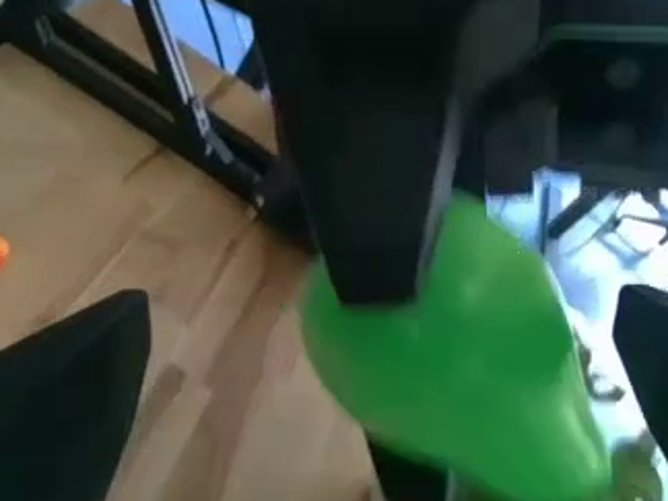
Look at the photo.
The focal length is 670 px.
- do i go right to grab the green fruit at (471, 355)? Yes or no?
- yes
